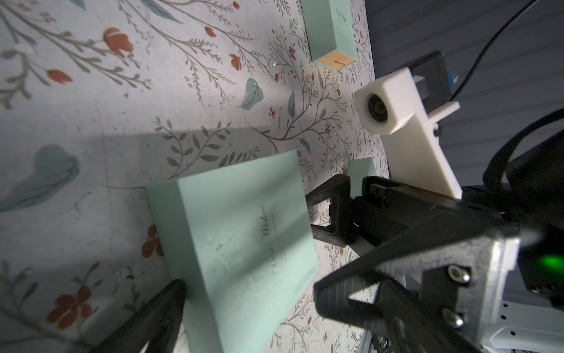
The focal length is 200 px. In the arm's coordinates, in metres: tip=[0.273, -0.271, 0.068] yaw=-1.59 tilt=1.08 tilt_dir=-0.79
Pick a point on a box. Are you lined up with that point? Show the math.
Box: pixel (232, 218)
Where the gripper would land if it went straight down: (281, 288)
Offset right in the picture: about -0.019 m
Offset up in the picture: about 0.031 m
Picture right, in the arm's axes = (cos(yaw), sin(yaw)) = (cos(-1.59), sin(-1.59)) = (-0.019, -1.000)
Picture up, in the arm's axes = (-sin(yaw), cos(yaw)) = (1.000, -0.019)
Move = offset right * picture right + offset up * picture up = -0.019 * (-0.019, -1.000) + 0.031 * (1.000, -0.019) = (0.031, 0.018) m
New position = tip + move = (0.273, -0.271) + (0.031, 0.018) = (0.304, -0.253) m
Length of the move = sqrt(0.031^2 + 0.018^2) = 0.036 m
Lined up (within 0.02 m)? 0.036 >= 0.02, so no
